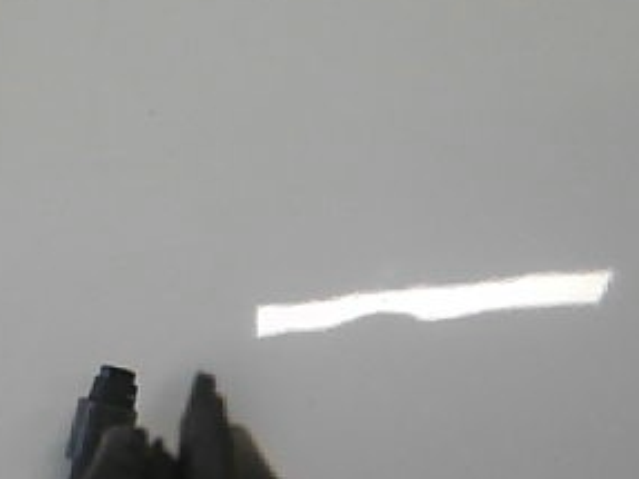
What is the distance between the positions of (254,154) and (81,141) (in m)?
0.066

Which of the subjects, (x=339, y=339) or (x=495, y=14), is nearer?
(x=339, y=339)

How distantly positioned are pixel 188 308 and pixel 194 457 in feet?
0.954

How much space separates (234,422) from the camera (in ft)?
1.303

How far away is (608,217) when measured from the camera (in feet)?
1.388

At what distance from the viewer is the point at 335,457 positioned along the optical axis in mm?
398

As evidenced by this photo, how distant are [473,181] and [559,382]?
3.14 inches

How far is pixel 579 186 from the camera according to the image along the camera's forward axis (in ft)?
1.392

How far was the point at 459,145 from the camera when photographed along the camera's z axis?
0.423 metres

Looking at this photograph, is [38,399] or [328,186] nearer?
[38,399]

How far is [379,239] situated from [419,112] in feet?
0.170

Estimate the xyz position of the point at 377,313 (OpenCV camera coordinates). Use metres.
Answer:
(0.021, 0.027, 0.409)

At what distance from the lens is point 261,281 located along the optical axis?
1.332 ft

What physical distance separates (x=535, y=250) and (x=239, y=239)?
109 mm

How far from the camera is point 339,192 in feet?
1.364

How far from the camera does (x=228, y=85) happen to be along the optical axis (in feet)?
1.374

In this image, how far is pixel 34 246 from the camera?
1.310ft

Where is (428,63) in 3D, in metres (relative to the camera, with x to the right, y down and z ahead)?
(0.041, -0.067, 0.428)

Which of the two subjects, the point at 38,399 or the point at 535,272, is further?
the point at 535,272

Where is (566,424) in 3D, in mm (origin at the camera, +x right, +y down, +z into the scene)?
(88, 67, 408)

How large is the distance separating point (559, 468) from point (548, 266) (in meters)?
0.073
